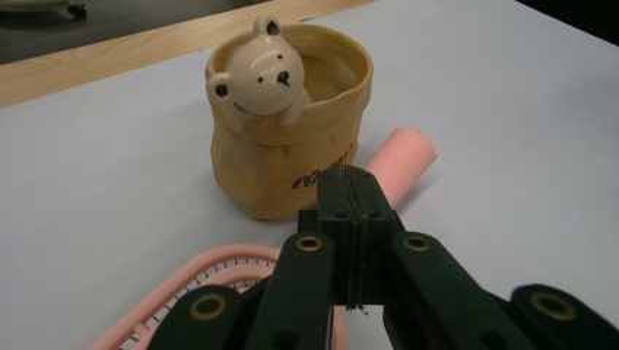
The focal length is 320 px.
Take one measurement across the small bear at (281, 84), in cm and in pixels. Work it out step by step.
Real size ≈ 3.2 cm
Edges: (237, 49), (306, 103)
Apparent size = sqrt((306 - 237)^2 + (103 - 49)^2) = 88 px
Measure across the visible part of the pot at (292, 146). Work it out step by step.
Real size ≈ 10.4 cm
Edges: (257, 218), (300, 26)
Apparent size = sqrt((300 - 257)^2 + (218 - 26)^2) = 197 px
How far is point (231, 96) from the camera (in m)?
0.11
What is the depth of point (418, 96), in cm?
26.6
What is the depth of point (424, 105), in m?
0.26
